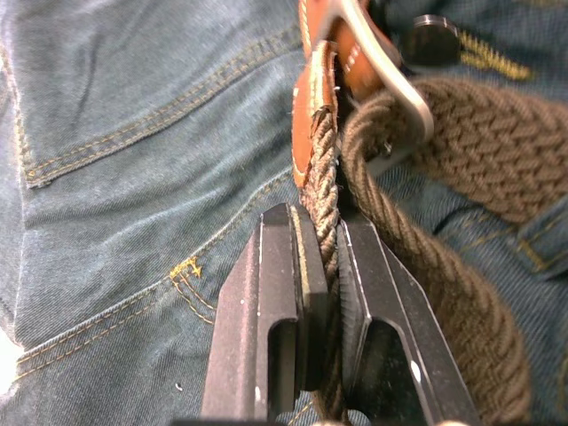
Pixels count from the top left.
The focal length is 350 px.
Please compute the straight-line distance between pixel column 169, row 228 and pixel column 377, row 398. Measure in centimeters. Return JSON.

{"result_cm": 11.5}

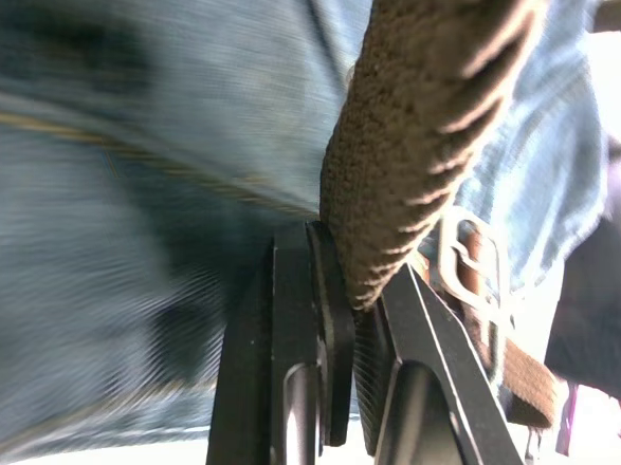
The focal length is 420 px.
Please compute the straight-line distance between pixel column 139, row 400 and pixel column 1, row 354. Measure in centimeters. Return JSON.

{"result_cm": 2.5}

